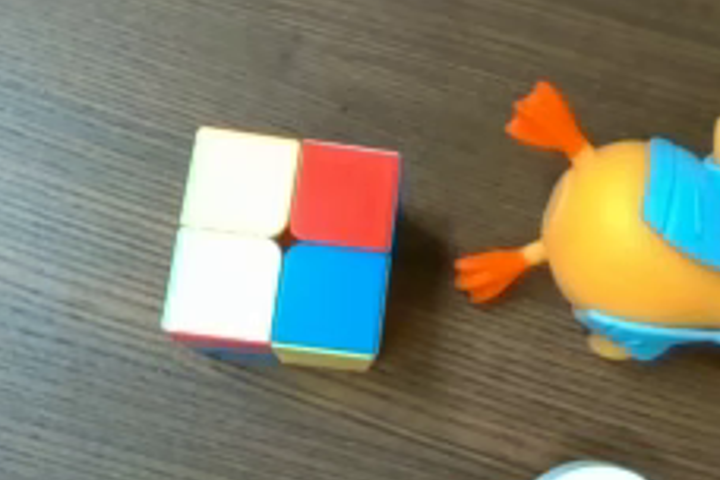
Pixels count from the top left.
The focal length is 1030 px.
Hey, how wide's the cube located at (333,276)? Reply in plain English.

The real-world width of the cube located at (333,276) is close to 2.3cm.

